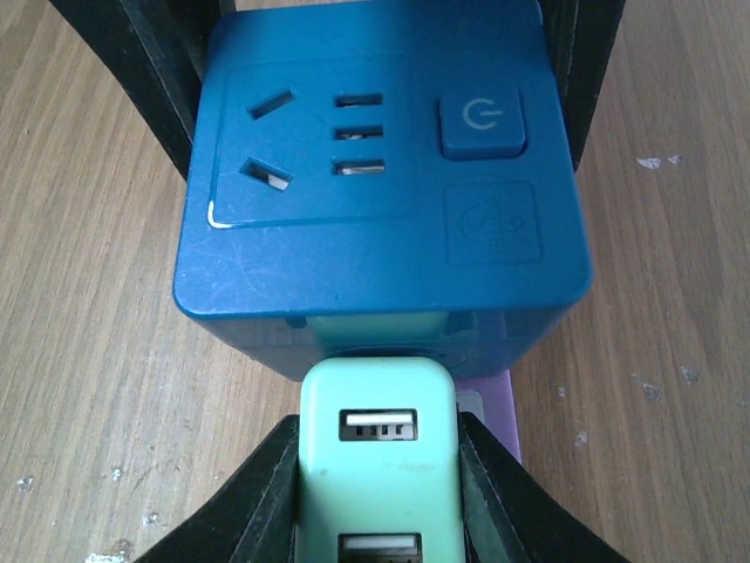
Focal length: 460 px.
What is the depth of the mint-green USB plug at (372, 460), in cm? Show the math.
Actual size ≈ 2.4 cm
Edges: (299, 460), (457, 460)
Size in the image = 457 − 299 = 158 px
Distance from the camera = focal length × actual size ÷ size in the image = 460 × 2.4 ÷ 158 = 7.0 cm
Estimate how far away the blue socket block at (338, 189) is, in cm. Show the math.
Actual size ≈ 5.7 cm
Edges: (187, 192), (574, 186)
Size in the image = √((574 − 187)² + (192 − 186)²) = 387 px
Distance from the camera = focal length × actual size ÷ size in the image = 460 × 5.7 ÷ 387 = 6.8 cm
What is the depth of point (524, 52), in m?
0.074
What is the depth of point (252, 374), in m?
0.153
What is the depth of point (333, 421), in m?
0.072
